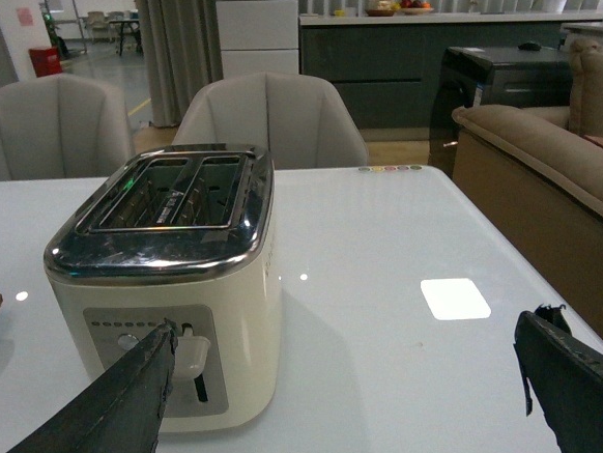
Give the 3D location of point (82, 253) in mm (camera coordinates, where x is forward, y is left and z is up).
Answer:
(263, 142, -18)

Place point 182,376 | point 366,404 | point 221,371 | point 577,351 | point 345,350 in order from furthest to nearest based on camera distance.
point 345,350 → point 366,404 → point 221,371 → point 182,376 → point 577,351

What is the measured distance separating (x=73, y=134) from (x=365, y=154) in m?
0.738

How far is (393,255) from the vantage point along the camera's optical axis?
23.86 inches

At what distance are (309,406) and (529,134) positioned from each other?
4.279ft

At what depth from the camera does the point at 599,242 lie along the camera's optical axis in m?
1.015

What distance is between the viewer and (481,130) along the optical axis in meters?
1.596

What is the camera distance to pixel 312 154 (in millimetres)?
1065

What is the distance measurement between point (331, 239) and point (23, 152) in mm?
881

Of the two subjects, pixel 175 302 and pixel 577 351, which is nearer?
pixel 577 351

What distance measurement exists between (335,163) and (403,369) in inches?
26.51

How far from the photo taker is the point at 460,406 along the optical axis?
38.2cm

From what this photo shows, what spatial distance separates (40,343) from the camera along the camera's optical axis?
454 mm

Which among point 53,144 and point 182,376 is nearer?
point 182,376

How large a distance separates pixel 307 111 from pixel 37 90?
2.250ft

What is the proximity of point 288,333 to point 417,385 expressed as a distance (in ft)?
0.485

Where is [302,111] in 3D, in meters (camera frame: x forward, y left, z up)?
(1.054, -0.001, 0.292)

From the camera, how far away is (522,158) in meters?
1.329

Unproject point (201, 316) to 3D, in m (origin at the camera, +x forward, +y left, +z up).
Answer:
(0.267, 0.065, -0.059)

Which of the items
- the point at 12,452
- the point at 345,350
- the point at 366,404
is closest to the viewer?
the point at 12,452

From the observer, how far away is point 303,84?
105.7 centimetres

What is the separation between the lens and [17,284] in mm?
548

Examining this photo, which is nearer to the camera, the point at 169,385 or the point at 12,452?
the point at 12,452
